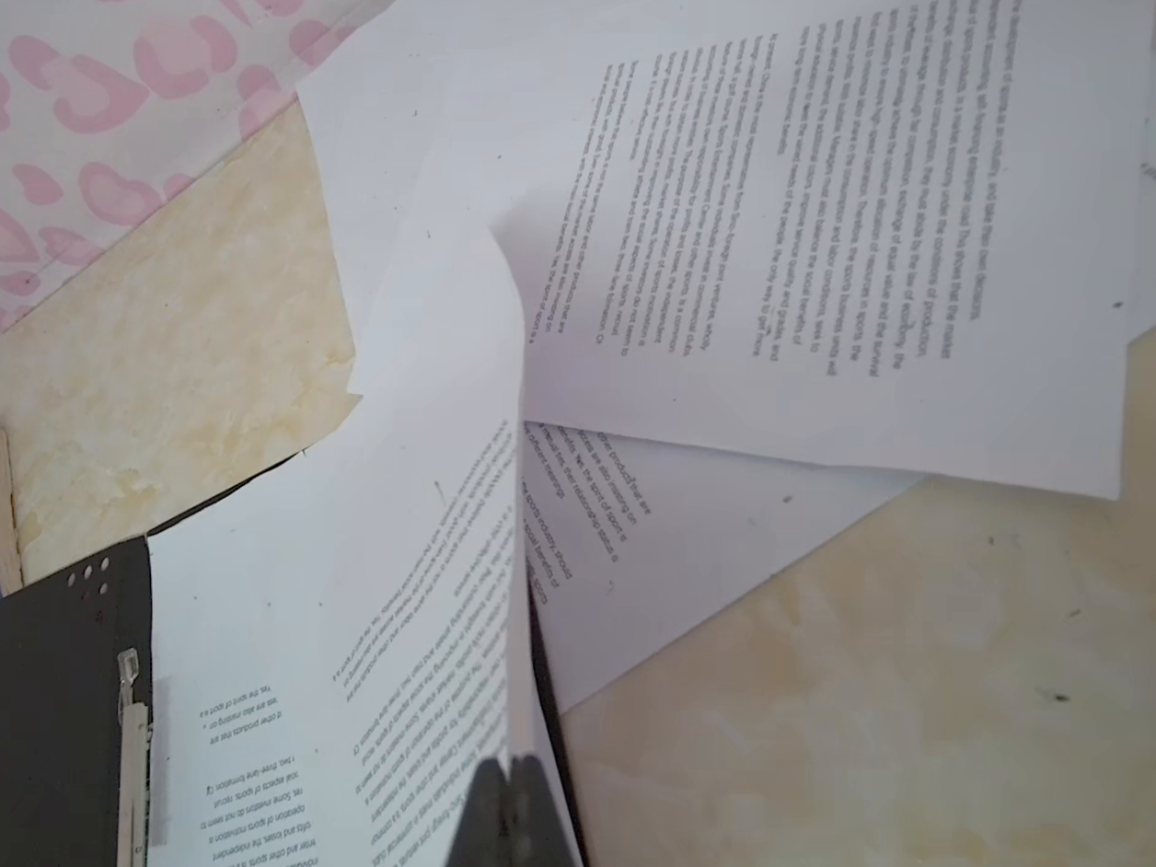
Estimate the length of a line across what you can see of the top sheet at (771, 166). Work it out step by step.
Physical span ≈ 29.3 cm
Edges: (437, 142), (1137, 194)
Span in pixels = √((1137 − 437)² + (194 − 142)²) = 702 px
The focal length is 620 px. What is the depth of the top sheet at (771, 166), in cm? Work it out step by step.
Distance = focal length × physical span / span in pixels = 620 × 29.3 / 702 = 25.9 cm
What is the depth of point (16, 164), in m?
0.49
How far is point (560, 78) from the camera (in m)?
0.32
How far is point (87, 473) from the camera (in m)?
0.43
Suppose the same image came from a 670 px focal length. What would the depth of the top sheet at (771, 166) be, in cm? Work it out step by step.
Distance = focal length × physical span / span in pixels = 670 × 29.3 / 702 = 28.0 cm
